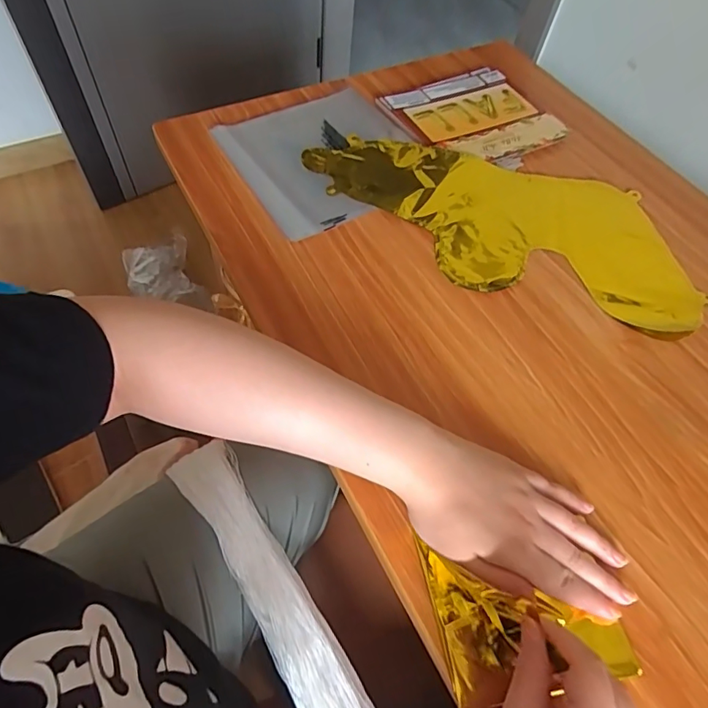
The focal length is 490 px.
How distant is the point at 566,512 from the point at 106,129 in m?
1.756

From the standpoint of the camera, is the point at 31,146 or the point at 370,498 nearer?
the point at 370,498

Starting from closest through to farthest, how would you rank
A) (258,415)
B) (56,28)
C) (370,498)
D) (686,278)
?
(258,415), (370,498), (686,278), (56,28)

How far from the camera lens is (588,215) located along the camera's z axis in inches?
21.66

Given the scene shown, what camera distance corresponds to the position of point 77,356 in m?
0.290

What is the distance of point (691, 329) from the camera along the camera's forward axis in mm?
478

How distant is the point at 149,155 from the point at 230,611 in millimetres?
1591

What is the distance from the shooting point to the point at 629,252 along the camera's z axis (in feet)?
1.727

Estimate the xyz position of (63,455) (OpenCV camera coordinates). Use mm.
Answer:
(-409, 143, 679)

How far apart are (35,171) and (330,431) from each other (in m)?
1.699

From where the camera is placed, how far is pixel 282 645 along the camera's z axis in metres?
0.484

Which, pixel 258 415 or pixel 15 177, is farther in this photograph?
pixel 15 177

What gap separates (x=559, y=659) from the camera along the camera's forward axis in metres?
0.271

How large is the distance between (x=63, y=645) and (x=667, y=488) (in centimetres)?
42.0

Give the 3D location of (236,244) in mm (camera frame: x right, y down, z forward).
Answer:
(-121, -113, 494)

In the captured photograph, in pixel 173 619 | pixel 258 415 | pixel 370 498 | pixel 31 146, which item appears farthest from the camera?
pixel 31 146

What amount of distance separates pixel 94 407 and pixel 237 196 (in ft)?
0.963

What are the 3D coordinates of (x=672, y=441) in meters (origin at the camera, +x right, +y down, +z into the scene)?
(0.261, 0.072, 0.406)

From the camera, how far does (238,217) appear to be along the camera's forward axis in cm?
50.3

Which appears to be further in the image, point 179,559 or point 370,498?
point 179,559

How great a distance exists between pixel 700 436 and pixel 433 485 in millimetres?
246

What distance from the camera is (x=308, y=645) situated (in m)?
0.483

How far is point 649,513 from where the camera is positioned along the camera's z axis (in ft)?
1.253
